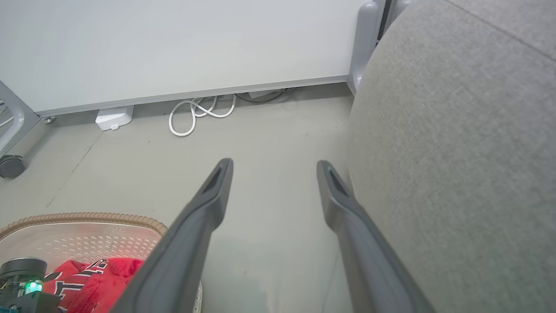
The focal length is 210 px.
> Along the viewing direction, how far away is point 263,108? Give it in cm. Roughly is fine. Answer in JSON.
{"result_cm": 62}
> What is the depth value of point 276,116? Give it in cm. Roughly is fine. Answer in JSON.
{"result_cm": 59}
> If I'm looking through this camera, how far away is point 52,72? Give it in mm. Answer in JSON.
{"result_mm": 508}
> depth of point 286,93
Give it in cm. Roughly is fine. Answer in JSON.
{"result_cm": 65}
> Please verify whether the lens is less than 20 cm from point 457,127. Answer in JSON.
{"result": true}
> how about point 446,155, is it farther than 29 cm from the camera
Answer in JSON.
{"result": false}
